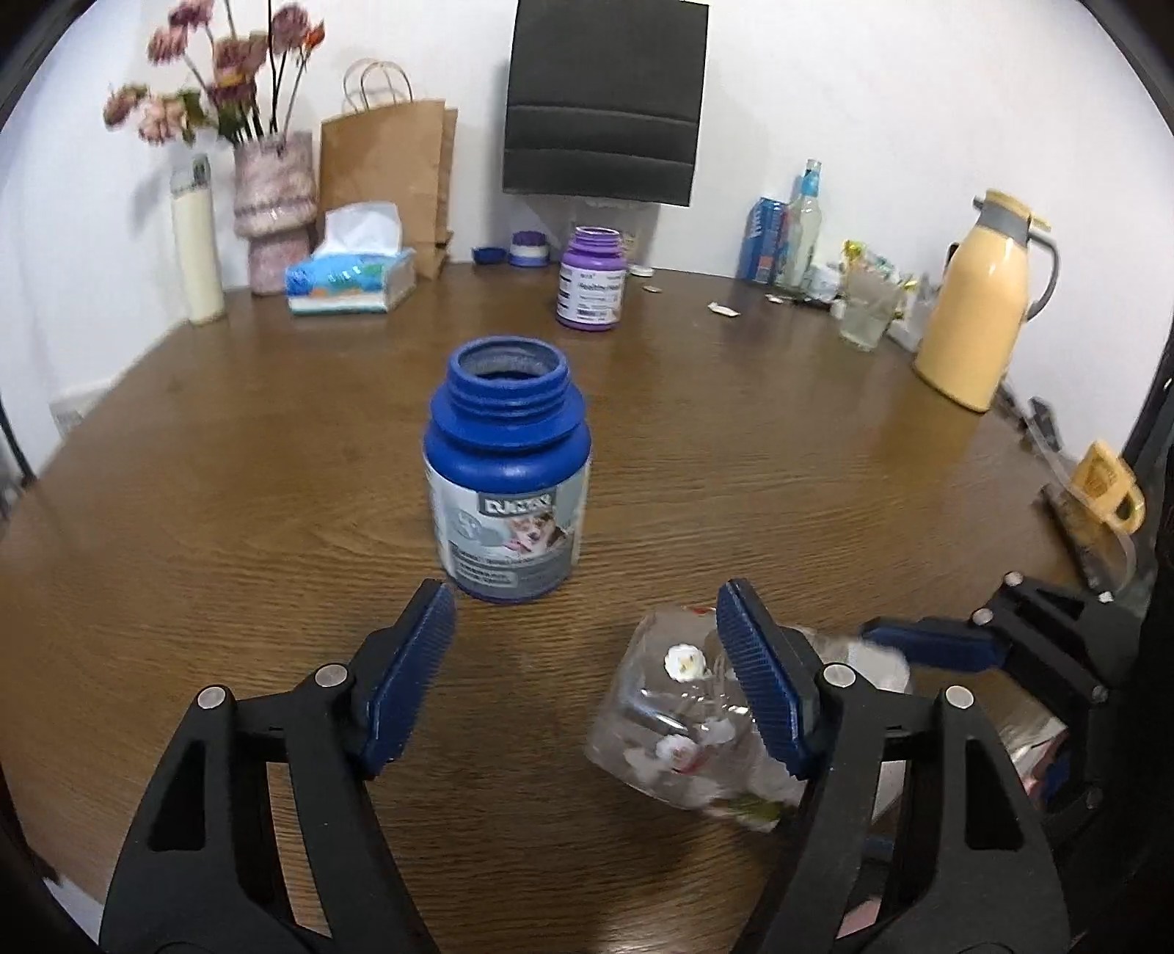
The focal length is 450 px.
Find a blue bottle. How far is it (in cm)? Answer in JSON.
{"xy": [507, 439], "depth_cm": 14.2}
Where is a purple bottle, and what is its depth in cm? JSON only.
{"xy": [593, 273], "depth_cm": 40.1}
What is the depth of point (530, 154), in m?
0.47
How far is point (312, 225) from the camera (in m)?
0.51
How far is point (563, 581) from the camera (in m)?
0.20
